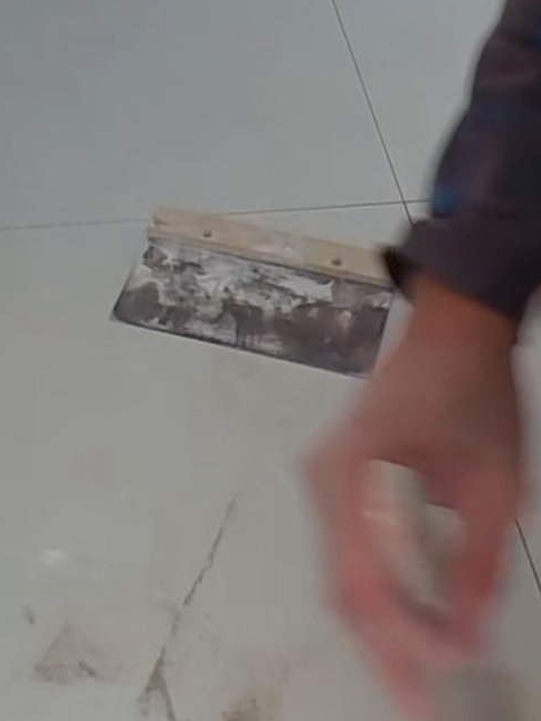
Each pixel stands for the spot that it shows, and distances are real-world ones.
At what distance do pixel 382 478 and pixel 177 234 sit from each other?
14.91 inches

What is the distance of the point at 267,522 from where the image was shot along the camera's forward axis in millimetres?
412

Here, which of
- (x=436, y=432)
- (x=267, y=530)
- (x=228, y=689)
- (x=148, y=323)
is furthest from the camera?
(x=148, y=323)

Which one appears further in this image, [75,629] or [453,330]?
[75,629]

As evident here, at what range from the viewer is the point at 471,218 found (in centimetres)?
26.1

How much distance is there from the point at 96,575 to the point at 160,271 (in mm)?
238

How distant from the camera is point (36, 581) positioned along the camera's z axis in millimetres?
398

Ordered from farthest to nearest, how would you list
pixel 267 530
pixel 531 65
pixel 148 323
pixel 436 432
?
pixel 148 323
pixel 267 530
pixel 531 65
pixel 436 432

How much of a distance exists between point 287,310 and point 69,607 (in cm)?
25.1

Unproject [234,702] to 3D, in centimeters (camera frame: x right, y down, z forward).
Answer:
(-1.9, 17.8, 36.2)

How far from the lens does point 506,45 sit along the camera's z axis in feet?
0.91

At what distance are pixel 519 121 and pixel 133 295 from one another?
33.0 cm

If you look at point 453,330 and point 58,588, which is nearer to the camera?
point 453,330

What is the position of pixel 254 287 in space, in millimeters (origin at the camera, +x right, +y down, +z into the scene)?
(-12, -56, 531)

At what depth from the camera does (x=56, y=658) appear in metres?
0.38

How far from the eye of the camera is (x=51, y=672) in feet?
1.22

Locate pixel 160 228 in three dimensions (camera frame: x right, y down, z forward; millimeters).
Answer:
(-88, -106, 555)

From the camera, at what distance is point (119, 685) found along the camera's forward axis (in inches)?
14.49

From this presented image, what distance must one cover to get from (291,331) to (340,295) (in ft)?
0.17

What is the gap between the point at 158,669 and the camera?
373 mm

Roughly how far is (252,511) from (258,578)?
0.04 metres

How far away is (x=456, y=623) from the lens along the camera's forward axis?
24.4 cm

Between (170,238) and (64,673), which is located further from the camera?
(170,238)
